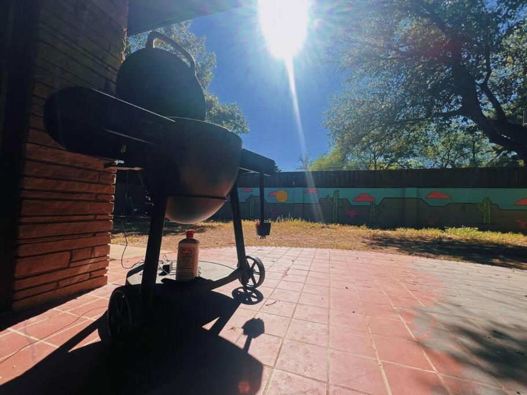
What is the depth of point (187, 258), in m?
1.692
